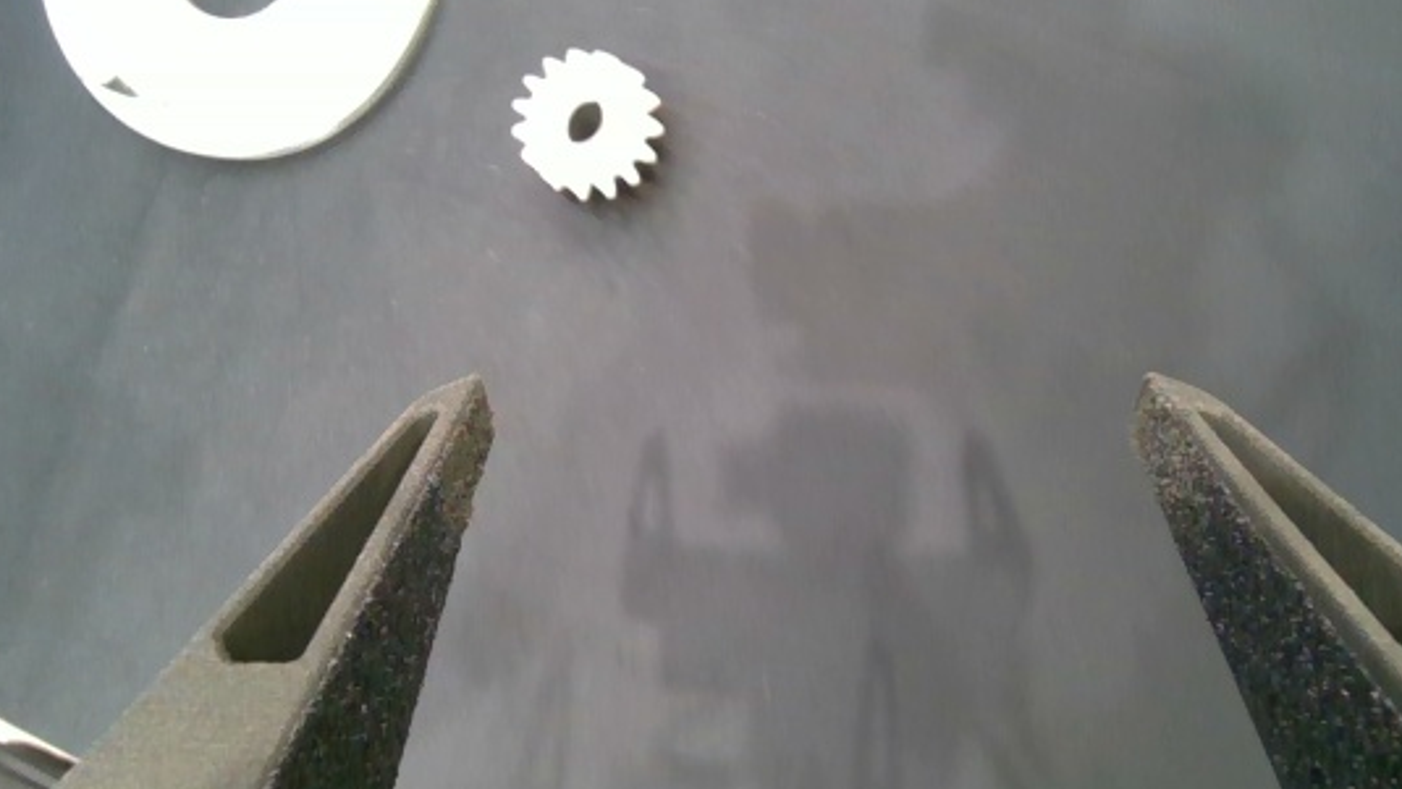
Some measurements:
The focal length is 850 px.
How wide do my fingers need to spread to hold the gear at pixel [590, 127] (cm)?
Around 4 centimeters
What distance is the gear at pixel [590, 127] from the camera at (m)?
Around 0.27 meters
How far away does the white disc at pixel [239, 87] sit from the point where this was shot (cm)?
Around 28 centimeters
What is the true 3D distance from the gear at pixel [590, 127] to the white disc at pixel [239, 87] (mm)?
Around 123 millimeters
